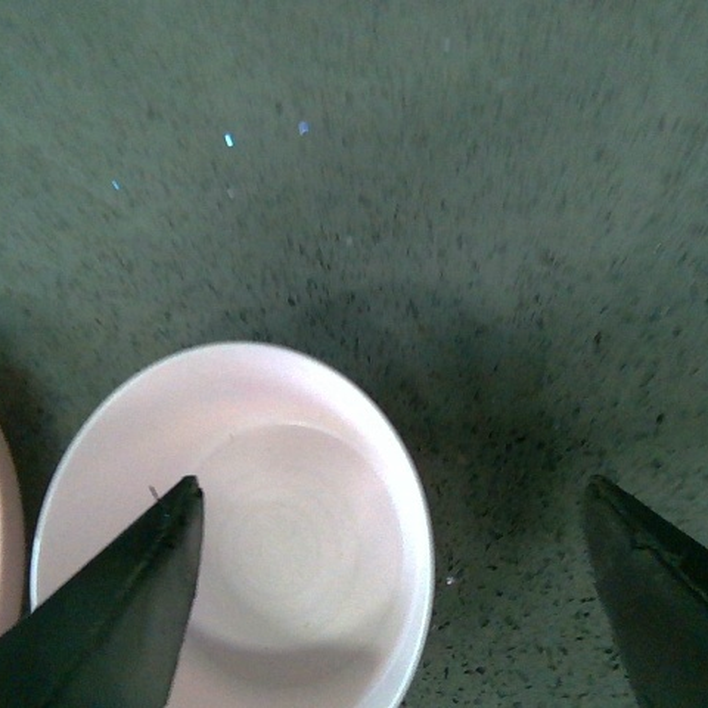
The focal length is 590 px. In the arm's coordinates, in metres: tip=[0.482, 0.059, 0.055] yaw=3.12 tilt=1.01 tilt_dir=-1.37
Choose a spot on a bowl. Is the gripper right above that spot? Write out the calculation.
Bowl: at (313, 605)
Going straight down, the gripper lands at: (463, 558)
Gap right in the picture ≈ -0.048 m
Gap up in the picture ≈ -0.014 m
Picture right, in the arm's axes = (cos(yaw), sin(yaw)) = (cos(3.12), sin(3.12)) = (-1.000, 0.022)
Picture up, in the arm's axes = (-sin(yaw), cos(yaw)) = (-0.022, -1.000)
Move = gap right × picture right + gap up × picture up = -0.048 × (-1.000, 0.022) + (-0.014) × (-0.022, -1.000) = (0.048, 0.013) m
Target = tip + move = (0.482, 0.059) + (0.048, 0.013) = (0.530, 0.072) m
Distance to move = √(0.048² + 0.013²) = 0.050 m
Lined up (within 0.02 m)? 0.050 ≥ 0.02, so no
